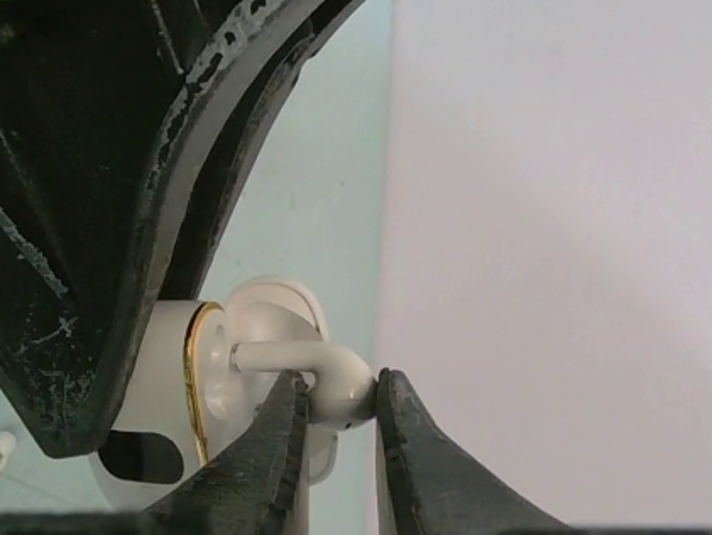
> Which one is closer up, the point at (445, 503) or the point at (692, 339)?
the point at (445, 503)
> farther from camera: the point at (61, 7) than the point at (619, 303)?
no
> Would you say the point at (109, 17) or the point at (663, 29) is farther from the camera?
the point at (663, 29)
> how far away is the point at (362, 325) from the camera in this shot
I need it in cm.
about 77.3cm
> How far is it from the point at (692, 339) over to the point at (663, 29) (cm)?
about 28.4cm
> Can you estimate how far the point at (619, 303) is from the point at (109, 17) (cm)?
about 66.3cm
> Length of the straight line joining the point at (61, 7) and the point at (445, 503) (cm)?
about 7.7cm
